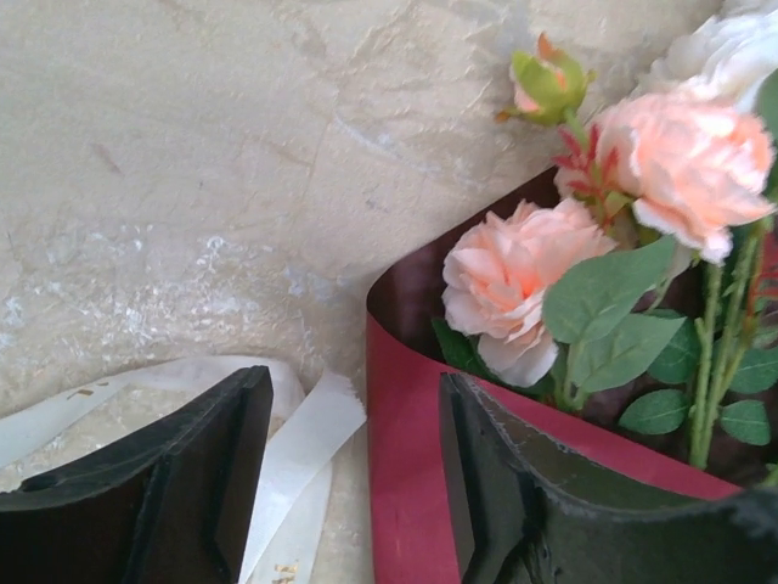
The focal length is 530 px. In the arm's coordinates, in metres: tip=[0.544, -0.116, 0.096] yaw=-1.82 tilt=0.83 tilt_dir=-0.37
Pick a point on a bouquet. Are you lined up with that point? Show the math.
Bouquet: at (625, 292)
Where the gripper would land if lowered vertically: (337, 348)
Gap right in the image ≈ 0.088 m
Gap up in the image ≈ 0.026 m
Image right, in the arm's axes = (cos(yaw), sin(yaw)) = (cos(-1.82), sin(-1.82)) = (-0.247, -0.969)
Image up, in the arm's axes = (-sin(yaw), cos(yaw)) = (0.969, -0.247)
Move = gap right × image right + gap up × image up = 0.088 × (-0.247, -0.969) + 0.026 × (0.969, -0.247) = (0.003, -0.092) m
Goal = tip + move = (0.544, -0.116) + (0.003, -0.092) = (0.547, -0.208) m
Distance to move = √(0.003² + (-0.092)²) = 0.092 m
Lined up (within 0.02 m)? 0.092 ≥ 0.02, so no
